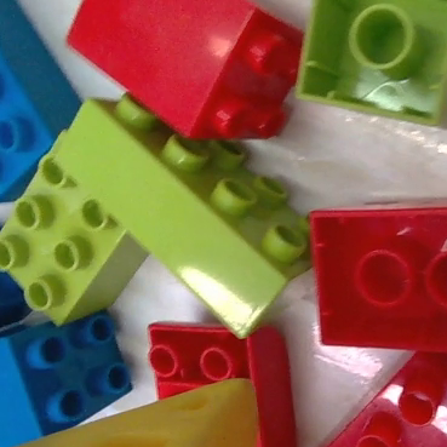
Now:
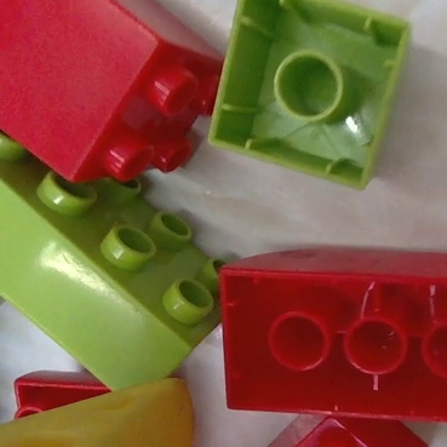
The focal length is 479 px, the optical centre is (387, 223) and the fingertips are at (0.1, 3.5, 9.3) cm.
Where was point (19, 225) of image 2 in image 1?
[153, 181]
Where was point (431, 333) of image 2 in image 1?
out of view
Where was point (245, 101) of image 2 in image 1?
[327, 61]
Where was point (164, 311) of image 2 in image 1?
[264, 251]
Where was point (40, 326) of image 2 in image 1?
[173, 272]
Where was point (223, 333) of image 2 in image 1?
[315, 274]
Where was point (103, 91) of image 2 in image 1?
[210, 58]
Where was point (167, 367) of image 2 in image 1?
[270, 298]
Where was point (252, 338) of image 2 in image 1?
[341, 277]
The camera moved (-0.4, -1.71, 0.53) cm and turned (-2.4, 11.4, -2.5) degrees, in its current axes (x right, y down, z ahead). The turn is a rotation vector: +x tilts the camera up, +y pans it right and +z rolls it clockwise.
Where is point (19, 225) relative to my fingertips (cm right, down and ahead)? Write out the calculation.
In image 1: (153, 181)
Lens distortion: small
Without the rotation = (153, 181) rotated by (2.4, -11.4, 2.5) degrees = (21, 140)
Shift in y = 140 − 225 = -85 px
Pixels from centre = 140 − 223 = -83 px
Depth = (focal length × move down − pixels from centre × move ahead) / shift = (479 × (-1.71) − (-83) × 0.53) / (-85) = (-819.09 − (-43.99)) / (-85) = -775.1 / (-85) = 9.1 cm
Right of the camera = (x − centre x) × depth / focal length = (19 − 387) × 9.1 / 479 = -7.0 cm
Down from the camera = (y − centre y) × depth / focal length = (225 − 223) × 9.1 / 479 = 0.0 cm
From the fingertips = (right, down, depth) − fingertips = (-7.0, 0.0, 9.1) − (0.1, 3.5, 9.3) = (-7.1, -3.5, -0.2) cm
Between the fingers? no
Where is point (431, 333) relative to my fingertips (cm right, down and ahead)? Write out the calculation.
In image 1: out of view, so can't triangulate
Estimated depth ≈ 9.6 cm
Right of the camera = (x − centre x) × depth / focal length = (431 − 387) × 9.6 / 479 = 0.9 cm
Down from the camera = (y − centre y) × depth / focal length = (333 − 223) × 9.6 / 479 = 2.2 cm
From the fingertips = (right, down, depth) − fingertips = (0.9, 2.2, 9.6) − (0.1, 3.5, 9.3) = (0.8, -1.3, 0.3) cm
Between the fingers? maybe
